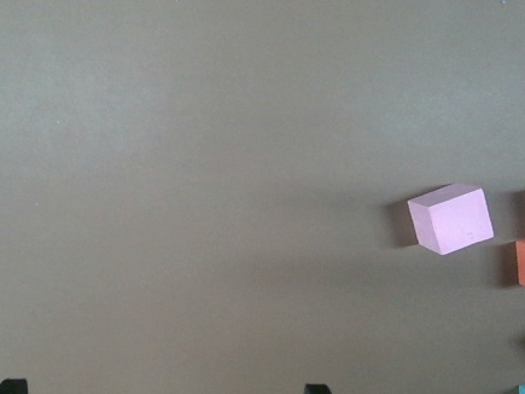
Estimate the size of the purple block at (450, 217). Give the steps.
Real size ~ 7.3 cm
Opposite edges: (441, 189), (461, 247)
Size in the image = sqrt((461 - 441)**2 + (247 - 189)**2) = 61 px
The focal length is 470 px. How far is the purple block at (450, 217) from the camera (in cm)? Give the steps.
Distance = focal length * real size / size in the image = 470 * 7.3 / 61 = 56.2 cm
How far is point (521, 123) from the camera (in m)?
0.570
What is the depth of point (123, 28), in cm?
55.7
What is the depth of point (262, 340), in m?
0.626
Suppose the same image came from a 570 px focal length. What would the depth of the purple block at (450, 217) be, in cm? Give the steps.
Distance = focal length * real size / size in the image = 570 * 7.3 / 61 = 68.2 cm
